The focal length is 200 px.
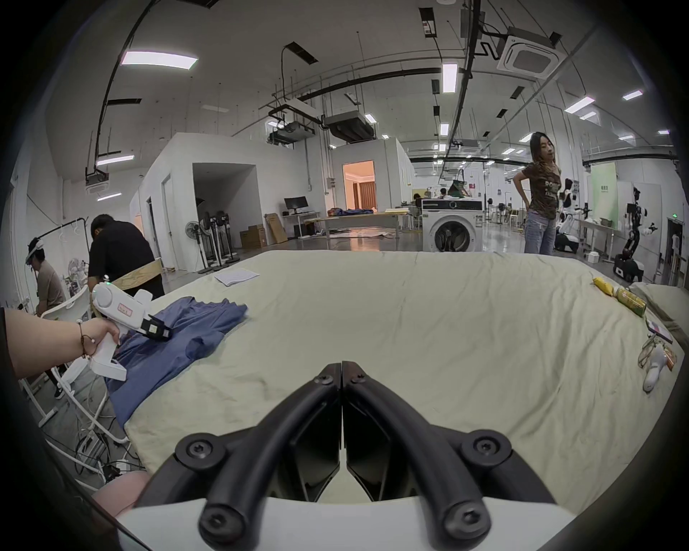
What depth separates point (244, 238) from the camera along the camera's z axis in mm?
5293

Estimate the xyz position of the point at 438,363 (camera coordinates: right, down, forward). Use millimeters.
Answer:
(154, 144, 295)

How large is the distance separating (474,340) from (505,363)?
0.261 ft

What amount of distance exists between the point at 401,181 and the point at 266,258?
20.413 ft

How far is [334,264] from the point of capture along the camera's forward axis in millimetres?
880

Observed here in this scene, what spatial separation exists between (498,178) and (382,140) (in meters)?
4.999

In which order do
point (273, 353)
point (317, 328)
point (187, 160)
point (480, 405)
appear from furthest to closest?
1. point (187, 160)
2. point (317, 328)
3. point (273, 353)
4. point (480, 405)

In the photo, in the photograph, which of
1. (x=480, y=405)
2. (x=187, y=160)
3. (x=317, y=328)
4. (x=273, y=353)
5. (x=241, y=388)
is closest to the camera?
(x=480, y=405)

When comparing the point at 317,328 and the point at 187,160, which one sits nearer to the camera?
the point at 317,328

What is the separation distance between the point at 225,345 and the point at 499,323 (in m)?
0.594

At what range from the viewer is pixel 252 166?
15.372 feet

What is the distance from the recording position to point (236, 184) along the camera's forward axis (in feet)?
16.582

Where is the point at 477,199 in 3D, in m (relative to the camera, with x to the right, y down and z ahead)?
(1.227, -0.710, 1.556)

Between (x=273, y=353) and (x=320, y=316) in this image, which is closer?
(x=273, y=353)

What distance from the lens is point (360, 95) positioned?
560.3 cm

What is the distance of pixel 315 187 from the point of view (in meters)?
6.315

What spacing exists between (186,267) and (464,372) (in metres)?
4.791

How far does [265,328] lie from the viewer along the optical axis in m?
0.441

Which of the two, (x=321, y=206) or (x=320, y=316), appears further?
(x=321, y=206)

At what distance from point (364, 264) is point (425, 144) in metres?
8.761

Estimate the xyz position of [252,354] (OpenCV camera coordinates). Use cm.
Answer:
(-18.1, 15.4, 35.5)

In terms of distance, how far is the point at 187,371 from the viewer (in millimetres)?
290

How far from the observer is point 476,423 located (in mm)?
179
